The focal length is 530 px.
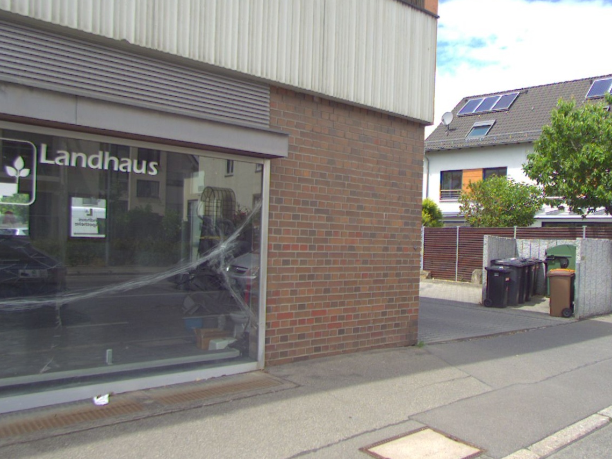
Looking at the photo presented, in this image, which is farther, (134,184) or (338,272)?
(134,184)

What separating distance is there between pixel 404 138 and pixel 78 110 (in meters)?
4.24

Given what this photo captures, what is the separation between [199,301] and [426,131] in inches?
196

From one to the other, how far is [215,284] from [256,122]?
5.29 meters

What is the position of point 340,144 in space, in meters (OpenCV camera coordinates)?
(0.41, -0.99, 6.46)

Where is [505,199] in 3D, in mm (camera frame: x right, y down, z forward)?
(8374, -1195, 22324)

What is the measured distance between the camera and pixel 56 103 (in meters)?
4.19

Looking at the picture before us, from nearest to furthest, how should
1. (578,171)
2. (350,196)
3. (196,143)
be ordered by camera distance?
1. (196,143)
2. (350,196)
3. (578,171)

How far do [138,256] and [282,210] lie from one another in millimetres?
10344

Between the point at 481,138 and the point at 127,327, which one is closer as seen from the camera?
the point at 127,327

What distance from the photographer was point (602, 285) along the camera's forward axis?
448 inches

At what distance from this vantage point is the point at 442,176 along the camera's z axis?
31.2 metres

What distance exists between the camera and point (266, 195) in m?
5.81

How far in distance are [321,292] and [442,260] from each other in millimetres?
13437

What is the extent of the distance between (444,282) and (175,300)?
32.2ft

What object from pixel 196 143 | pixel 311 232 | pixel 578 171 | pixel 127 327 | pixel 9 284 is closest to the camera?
pixel 196 143

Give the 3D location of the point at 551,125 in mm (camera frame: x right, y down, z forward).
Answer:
(7104, -2894, 15495)

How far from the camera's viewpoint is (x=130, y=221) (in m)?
15.7

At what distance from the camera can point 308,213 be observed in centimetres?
618

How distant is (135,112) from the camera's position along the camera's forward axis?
15.1ft

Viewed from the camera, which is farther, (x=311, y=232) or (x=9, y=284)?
(x=9, y=284)

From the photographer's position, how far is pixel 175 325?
312 inches

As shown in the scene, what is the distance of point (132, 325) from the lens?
7762 mm
